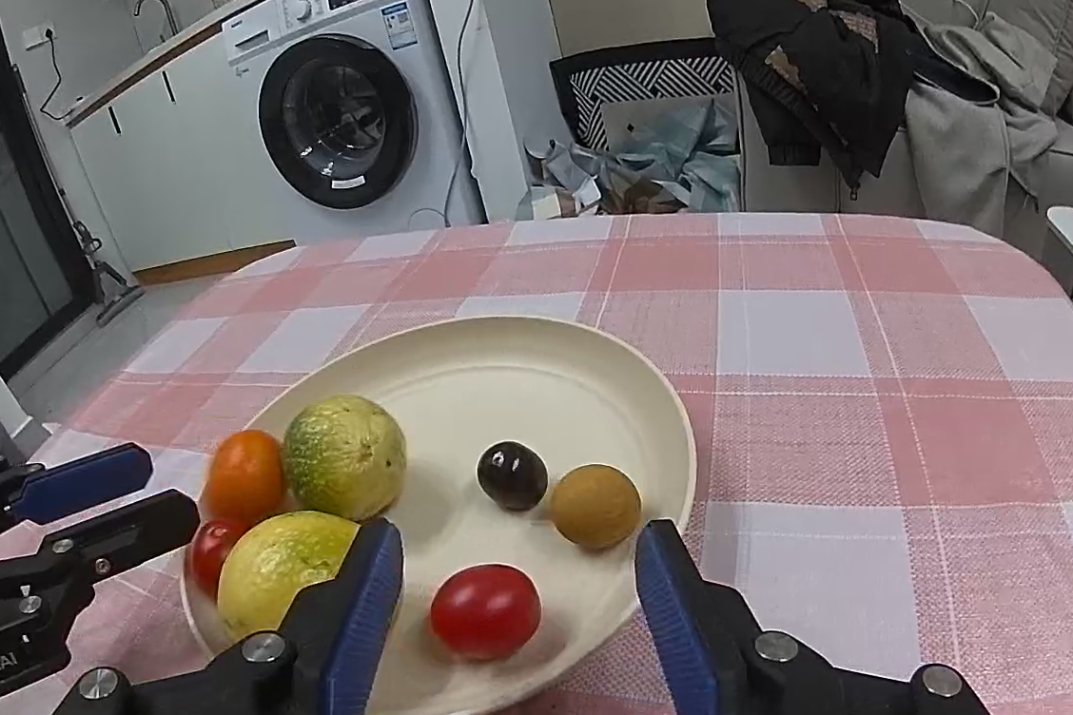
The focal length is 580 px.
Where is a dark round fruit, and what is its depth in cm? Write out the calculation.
Pixel: (509, 472)
Opposite edges: (487, 450), (539, 501)
Apparent size = sqrt((539 - 487)^2 + (501 - 450)^2) = 73 px
Actual size ≈ 2.5 cm
Distance from the camera = focal length * actual size / apparent size = 580 * 2.5 / 73 = 19.9 cm
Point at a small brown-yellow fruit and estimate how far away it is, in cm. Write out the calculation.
Pixel: (594, 506)
Opposite edges: (565, 476), (626, 537)
Apparent size = sqrt((626 - 565)^2 + (537 - 476)^2) = 86 px
Actual size ≈ 2.7 cm
Distance from the camera = focal length * actual size / apparent size = 580 * 2.7 / 86 = 18.2 cm
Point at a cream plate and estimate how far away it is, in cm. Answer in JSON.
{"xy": [551, 385], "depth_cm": 25.3}
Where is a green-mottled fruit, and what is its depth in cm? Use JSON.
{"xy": [345, 450], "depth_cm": 19.8}
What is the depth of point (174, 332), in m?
0.445
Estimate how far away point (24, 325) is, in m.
1.678
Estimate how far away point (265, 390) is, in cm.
33.6
